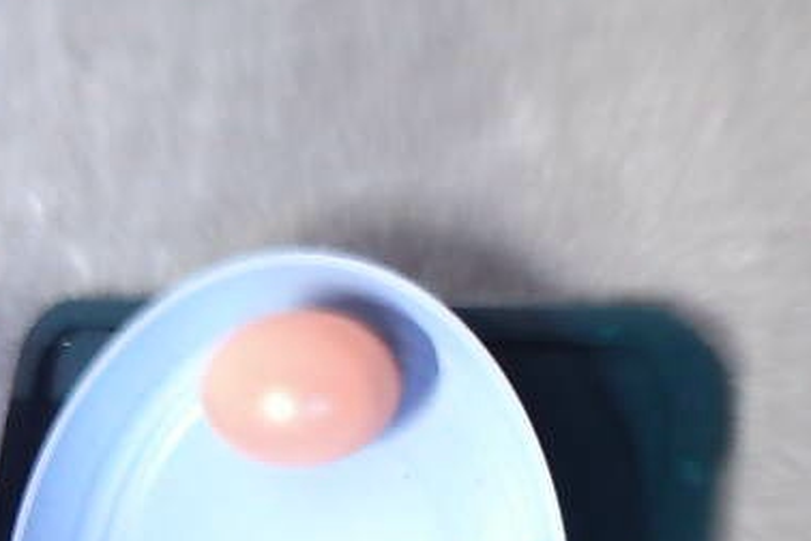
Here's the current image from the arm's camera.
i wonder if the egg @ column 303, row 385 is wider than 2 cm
Yes.

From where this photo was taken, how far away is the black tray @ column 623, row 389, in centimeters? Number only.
24.8

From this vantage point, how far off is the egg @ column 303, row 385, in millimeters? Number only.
244

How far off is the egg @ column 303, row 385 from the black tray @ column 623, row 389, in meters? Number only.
0.081

